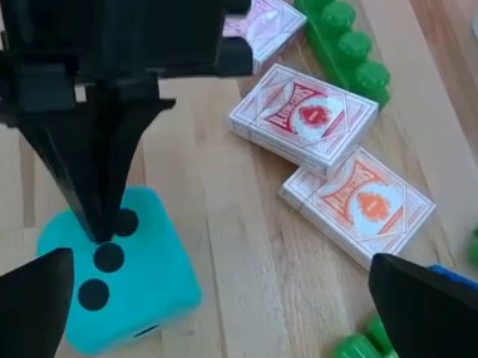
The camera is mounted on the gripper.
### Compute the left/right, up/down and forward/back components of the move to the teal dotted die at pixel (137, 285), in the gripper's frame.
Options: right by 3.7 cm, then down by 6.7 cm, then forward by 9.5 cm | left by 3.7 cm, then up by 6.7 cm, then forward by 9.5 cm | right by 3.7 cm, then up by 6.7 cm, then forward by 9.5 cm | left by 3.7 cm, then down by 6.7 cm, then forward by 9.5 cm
left by 3.7 cm, then down by 6.7 cm, then forward by 9.5 cm

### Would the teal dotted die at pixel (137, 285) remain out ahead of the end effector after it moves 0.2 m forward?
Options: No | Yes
No

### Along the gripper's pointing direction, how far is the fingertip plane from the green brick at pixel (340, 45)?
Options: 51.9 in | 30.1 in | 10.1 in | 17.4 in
10.1 in

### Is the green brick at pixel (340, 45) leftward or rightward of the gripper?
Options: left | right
right

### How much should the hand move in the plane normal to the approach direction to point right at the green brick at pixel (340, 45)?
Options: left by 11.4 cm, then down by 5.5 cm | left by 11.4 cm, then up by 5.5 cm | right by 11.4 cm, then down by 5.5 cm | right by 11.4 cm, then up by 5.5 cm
right by 11.4 cm, then up by 5.5 cm

